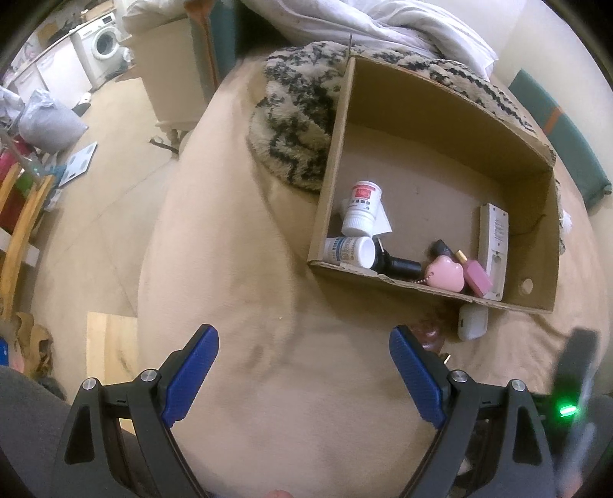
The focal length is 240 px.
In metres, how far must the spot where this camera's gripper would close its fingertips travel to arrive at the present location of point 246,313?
0.091

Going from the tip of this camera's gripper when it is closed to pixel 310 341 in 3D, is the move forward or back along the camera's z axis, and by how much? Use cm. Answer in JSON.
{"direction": "forward", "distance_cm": 7.2}

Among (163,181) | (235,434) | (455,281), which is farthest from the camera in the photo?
(163,181)

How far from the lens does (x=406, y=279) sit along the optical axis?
0.745 feet

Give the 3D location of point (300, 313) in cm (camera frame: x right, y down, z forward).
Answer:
(-0.3, 4.8, 20.9)

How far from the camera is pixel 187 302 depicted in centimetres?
20.2

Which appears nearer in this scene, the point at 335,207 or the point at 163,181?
the point at 335,207

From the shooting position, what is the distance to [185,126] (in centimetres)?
73.9

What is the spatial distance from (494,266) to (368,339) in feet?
0.627

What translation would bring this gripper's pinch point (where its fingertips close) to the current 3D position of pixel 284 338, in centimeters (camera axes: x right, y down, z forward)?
(-1.7, 3.4, 7.0)

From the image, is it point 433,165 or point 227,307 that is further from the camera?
point 433,165

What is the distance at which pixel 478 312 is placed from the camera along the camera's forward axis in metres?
0.207

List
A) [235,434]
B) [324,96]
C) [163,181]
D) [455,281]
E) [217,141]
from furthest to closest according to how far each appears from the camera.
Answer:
[163,181] → [217,141] → [324,96] → [455,281] → [235,434]

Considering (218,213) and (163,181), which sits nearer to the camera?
(218,213)

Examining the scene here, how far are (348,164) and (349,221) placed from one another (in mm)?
96

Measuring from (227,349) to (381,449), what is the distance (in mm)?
182

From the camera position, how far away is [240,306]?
0.206m

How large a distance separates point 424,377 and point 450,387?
0.038 feet

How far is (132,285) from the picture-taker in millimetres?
646

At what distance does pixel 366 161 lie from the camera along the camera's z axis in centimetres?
24.4

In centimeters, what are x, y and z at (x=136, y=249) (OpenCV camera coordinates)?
(-59.4, -3.8, 68.6)

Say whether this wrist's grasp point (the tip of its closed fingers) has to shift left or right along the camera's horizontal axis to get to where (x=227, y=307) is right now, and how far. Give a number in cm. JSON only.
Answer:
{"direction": "left", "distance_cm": 6.9}

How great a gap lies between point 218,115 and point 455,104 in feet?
1.076

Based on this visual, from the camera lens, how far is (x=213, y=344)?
0.104 m

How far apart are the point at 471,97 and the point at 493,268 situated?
34.2cm

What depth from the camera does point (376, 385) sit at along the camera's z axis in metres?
0.193

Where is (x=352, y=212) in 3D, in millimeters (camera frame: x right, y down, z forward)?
(39, -40, 187)
